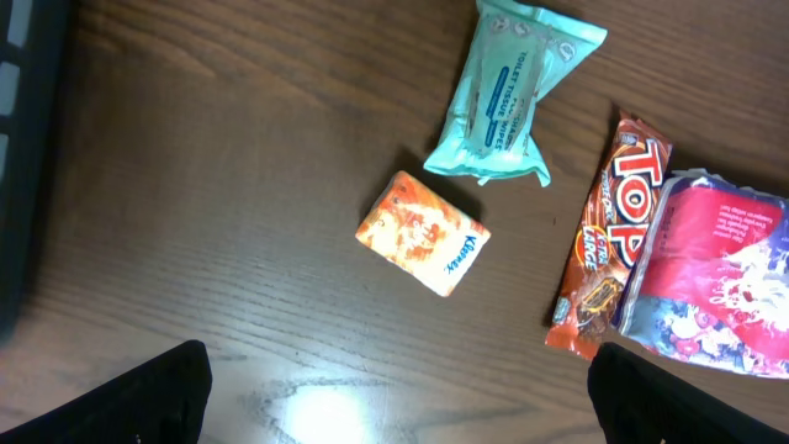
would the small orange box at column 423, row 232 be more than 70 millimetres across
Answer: no
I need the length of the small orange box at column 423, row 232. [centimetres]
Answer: I'd guess 7.3 centimetres.
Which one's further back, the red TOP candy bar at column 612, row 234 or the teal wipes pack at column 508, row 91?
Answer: The red TOP candy bar is the more distant one.
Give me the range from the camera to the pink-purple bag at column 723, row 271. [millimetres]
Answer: It's about 252 millimetres away.
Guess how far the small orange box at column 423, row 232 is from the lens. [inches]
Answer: 10.1 inches or so.
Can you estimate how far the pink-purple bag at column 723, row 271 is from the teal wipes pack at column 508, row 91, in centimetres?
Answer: Straight line: 17.9 centimetres.
